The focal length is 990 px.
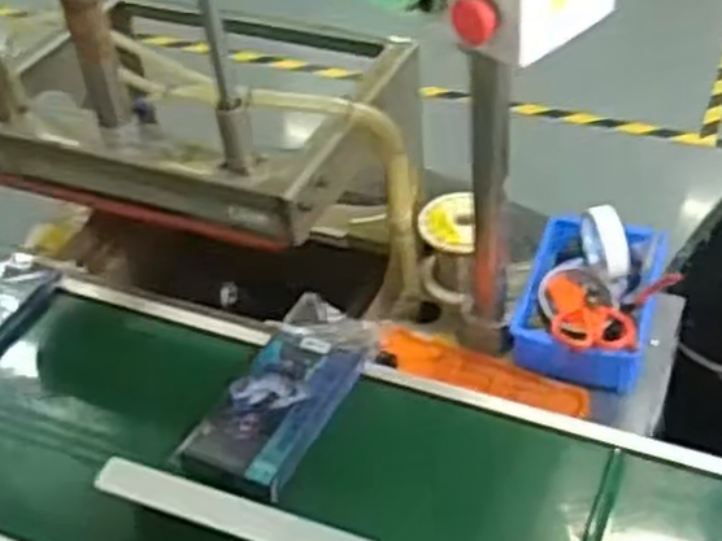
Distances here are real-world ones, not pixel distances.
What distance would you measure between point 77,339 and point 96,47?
34.1 cm

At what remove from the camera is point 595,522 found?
79.5 centimetres

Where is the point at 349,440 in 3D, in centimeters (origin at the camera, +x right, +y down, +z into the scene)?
(-0.8, 14.8, 87.7)

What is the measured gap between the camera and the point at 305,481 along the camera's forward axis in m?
0.85

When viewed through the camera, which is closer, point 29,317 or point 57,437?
point 57,437

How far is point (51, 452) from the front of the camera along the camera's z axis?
93.4 cm

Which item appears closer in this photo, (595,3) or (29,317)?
(595,3)

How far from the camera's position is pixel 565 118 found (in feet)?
8.24

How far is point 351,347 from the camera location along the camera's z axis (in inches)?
37.84

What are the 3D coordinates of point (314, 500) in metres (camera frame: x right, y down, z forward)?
(-0.037, 0.192, 0.848)

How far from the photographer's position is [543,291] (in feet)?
3.42

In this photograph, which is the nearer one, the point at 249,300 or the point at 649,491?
the point at 649,491

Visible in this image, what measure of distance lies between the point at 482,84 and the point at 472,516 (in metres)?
0.37

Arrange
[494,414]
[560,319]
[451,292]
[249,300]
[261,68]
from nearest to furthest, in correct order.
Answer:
[494,414] < [560,319] < [451,292] < [249,300] < [261,68]

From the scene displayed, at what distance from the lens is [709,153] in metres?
2.43

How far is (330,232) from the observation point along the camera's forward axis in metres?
1.09

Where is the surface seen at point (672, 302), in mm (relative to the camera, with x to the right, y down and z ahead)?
(351, 36, 1099)

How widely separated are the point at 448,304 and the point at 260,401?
280 mm

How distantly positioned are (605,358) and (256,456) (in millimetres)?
349

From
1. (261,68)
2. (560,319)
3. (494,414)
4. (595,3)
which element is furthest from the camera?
(261,68)

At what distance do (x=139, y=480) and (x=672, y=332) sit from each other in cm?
58.0

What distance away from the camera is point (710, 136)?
2.38 meters

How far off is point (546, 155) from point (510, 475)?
1837 mm
